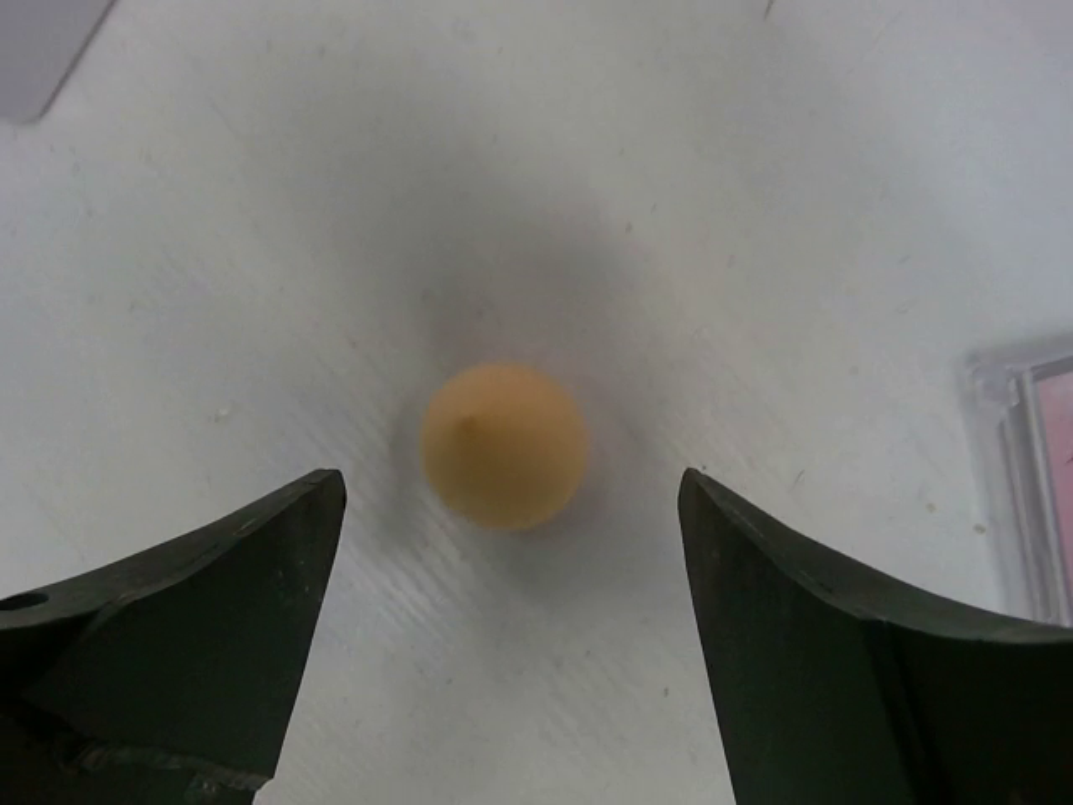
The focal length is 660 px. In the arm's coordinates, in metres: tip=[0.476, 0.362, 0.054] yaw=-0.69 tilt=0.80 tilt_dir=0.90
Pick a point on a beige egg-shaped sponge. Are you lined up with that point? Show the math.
Beige egg-shaped sponge: at (505, 435)
Spot straight below the gripper: (514, 467)
Error right in the picture ≈ -0.003 m
Error up in the picture ≈ 0.009 m
Picture right, in the arm's axes = (cos(yaw), sin(yaw)) = (cos(-0.69), sin(-0.69)) = (0.771, -0.637)
Picture up, in the arm's axes = (-sin(yaw), cos(yaw)) = (0.637, 0.771)
Move = error right × picture right + error up × picture up = -0.003 × (0.771, -0.637) + 0.009 × (0.637, 0.771) = (0.003, 0.009) m
Goal = tip + move = (0.476, 0.362) + (0.003, 0.009) = (0.479, 0.371) m
Length of the move = √(0.003² + 0.009²) = 0.009 m
Lined up (within 0.02 m)? 0.009 < 0.02, so yes
